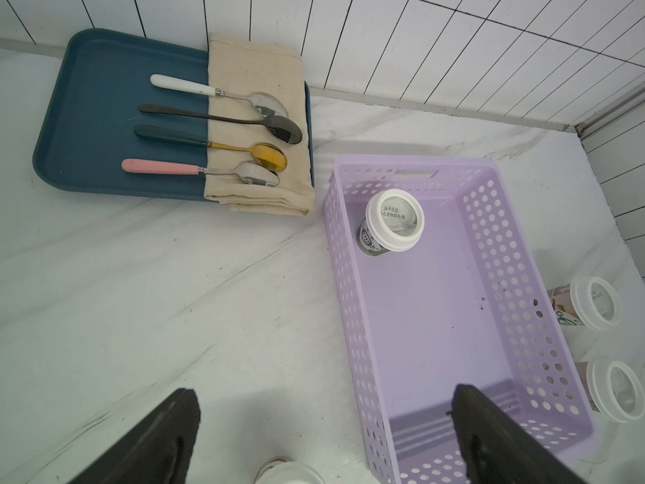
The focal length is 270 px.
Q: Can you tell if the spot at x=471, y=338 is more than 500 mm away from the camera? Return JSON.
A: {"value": false}
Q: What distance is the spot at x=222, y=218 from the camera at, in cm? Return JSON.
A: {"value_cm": 33.2}
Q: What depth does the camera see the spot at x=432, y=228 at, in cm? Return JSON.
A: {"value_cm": 42.3}
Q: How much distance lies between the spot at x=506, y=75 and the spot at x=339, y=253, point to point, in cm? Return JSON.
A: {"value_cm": 48.3}
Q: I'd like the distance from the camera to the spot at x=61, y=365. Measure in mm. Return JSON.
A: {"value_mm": 244}
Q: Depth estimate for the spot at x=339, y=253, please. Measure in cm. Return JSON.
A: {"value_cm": 32.5}
